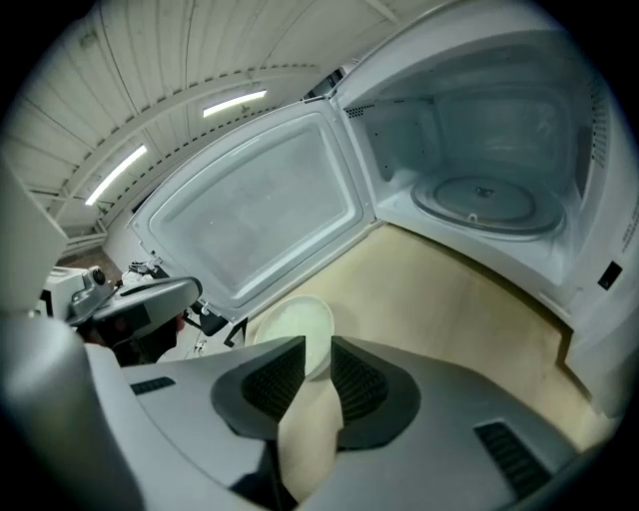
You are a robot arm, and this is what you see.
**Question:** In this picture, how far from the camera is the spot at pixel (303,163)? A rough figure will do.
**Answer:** I'd say 21 cm.

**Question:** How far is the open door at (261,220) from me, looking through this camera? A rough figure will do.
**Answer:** About 22 cm from the camera.

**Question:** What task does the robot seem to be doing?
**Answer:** Possibly loading or unloading a microwave

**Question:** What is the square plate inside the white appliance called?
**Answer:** It's round, not square: a turntable

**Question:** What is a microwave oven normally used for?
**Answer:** Heating food

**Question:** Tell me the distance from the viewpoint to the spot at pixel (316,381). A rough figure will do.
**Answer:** Roughly 15 cm from the viewpoint.

